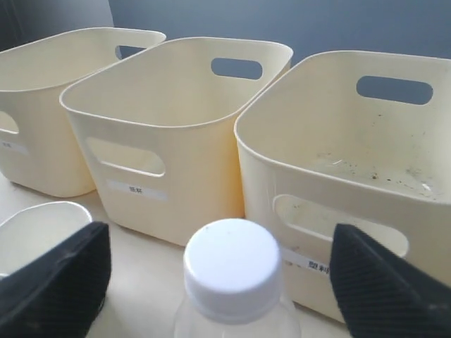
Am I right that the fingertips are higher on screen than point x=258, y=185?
No.
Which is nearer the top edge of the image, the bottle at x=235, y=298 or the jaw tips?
The jaw tips are closer to the top edge than the bottle at x=235, y=298.
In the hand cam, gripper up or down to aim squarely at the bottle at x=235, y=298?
Needs to go down.
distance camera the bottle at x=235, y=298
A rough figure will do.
Its depth is about 0.13 metres.
